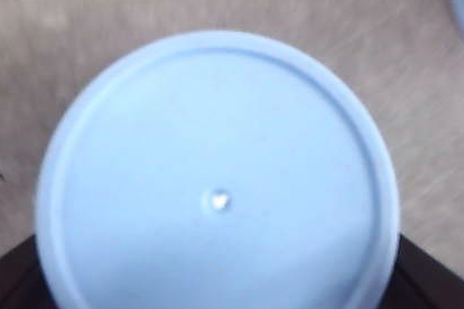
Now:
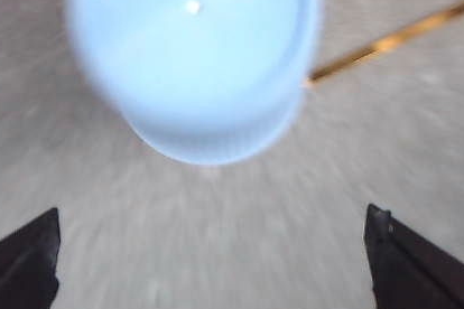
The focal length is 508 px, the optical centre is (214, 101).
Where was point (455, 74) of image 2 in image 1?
out of view
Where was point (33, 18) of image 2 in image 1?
out of view
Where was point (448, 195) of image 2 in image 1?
[325, 27]
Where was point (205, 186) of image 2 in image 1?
[52, 38]
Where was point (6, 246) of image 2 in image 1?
on the gripper
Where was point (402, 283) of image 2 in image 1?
on the gripper
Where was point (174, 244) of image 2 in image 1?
[20, 108]
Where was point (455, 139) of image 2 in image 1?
out of view
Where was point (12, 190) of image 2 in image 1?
out of view
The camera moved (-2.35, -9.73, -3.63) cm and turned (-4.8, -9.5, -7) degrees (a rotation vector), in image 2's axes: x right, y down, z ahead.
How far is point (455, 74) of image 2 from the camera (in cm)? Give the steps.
Same point in image 1: out of view, so can't triangulate
Depth ≈ 27.5 cm
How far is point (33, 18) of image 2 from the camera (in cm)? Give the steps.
Same point in image 1: out of view, so can't triangulate
Depth ≈ 26.6 cm
